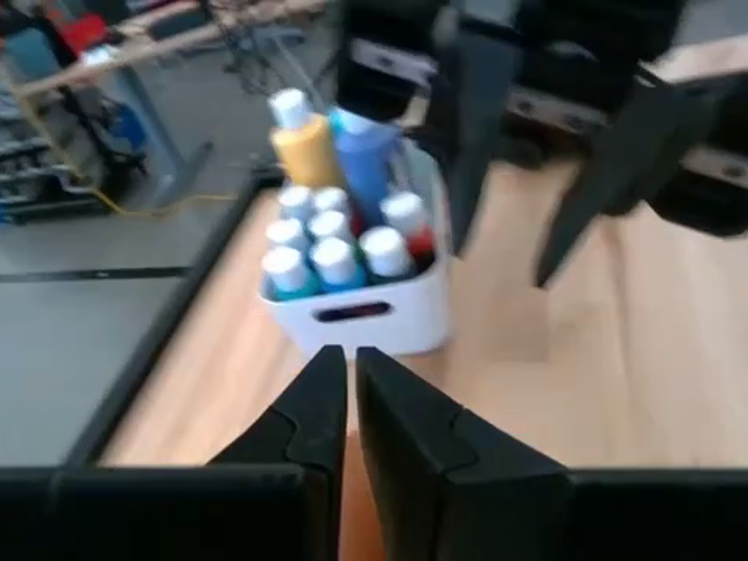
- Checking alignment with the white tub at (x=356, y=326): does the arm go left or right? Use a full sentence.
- To line up with the white tub at (x=356, y=326), the gripper must shift right.
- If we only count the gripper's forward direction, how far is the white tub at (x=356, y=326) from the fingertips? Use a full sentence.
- Projected onto the approach axis, the distance from the fingertips to the white tub at (x=356, y=326) comes to 24.1cm.
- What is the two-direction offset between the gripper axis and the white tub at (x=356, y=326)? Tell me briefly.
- You'd move 2.6cm right and 9.9cm down.
